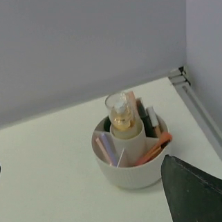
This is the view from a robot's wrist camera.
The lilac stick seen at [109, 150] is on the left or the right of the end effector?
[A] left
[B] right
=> [B] right
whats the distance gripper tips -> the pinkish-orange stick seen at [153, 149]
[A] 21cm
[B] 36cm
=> [B] 36cm
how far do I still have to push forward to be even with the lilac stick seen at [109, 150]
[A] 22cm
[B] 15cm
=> [A] 22cm
